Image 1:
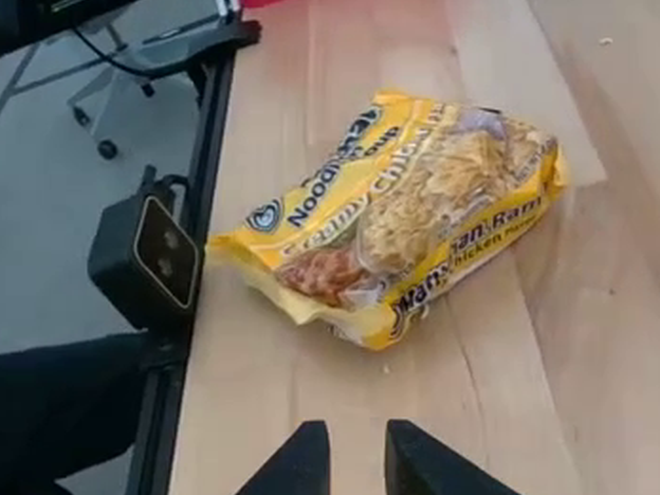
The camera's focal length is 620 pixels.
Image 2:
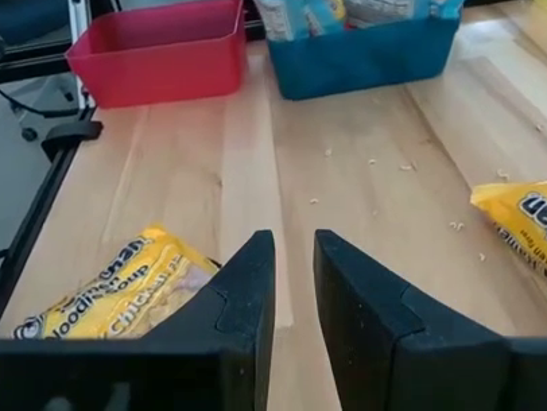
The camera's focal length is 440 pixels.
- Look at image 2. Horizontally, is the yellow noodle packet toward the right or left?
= left
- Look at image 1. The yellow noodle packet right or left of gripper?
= right
